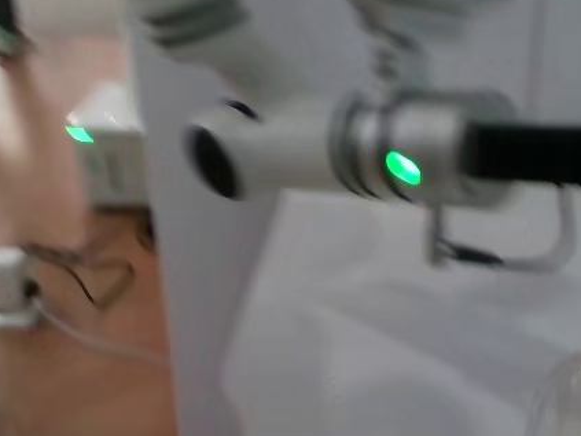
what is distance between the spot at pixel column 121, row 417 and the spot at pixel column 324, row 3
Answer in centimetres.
Straight line: 87.2 cm.
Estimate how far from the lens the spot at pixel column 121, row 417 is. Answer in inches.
Close to 54.0 in.
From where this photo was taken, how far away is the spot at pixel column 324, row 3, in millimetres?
Roughly 730 mm from the viewpoint.
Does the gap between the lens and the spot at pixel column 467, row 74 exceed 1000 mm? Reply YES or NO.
NO
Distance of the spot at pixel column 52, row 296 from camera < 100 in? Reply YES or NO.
YES
